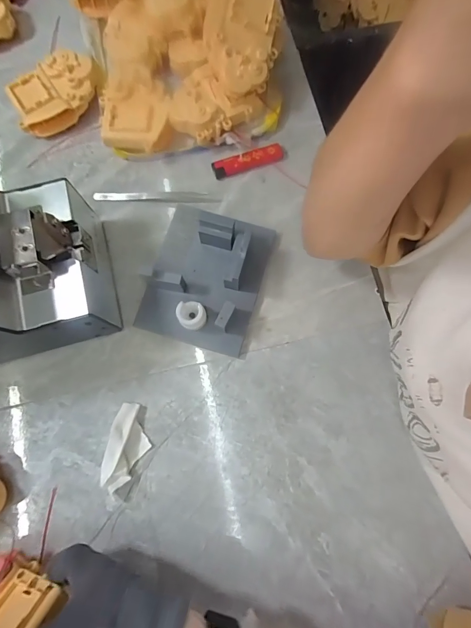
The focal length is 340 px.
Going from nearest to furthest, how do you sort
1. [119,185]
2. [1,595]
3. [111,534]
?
[1,595], [111,534], [119,185]

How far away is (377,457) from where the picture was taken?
0.318 meters

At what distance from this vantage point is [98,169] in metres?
0.384

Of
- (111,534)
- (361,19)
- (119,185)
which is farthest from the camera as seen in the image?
(361,19)

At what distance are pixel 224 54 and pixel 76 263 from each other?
250 mm

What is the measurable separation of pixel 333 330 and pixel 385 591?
225mm

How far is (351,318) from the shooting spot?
1.140 feet

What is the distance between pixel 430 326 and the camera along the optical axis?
0.241m

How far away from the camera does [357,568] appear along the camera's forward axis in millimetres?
300

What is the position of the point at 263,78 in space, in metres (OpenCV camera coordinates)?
(0.029, -0.243, 0.348)

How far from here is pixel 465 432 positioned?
0.222 meters

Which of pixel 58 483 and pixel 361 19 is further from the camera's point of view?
pixel 361 19

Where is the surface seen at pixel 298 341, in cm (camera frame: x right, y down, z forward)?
(6.3, 2.7, 34.3)

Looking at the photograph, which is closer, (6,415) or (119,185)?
(6,415)

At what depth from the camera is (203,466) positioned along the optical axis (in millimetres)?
318

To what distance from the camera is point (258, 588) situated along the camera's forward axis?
11.77 inches

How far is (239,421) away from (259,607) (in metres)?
0.150

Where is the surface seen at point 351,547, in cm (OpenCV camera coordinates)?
(10.0, 20.2, 30.4)

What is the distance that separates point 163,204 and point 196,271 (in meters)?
0.089

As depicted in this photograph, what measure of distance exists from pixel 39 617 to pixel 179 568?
10.8 cm

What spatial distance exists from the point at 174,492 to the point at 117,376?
119mm

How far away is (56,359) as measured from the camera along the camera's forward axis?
338 mm

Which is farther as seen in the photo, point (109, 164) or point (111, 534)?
point (109, 164)
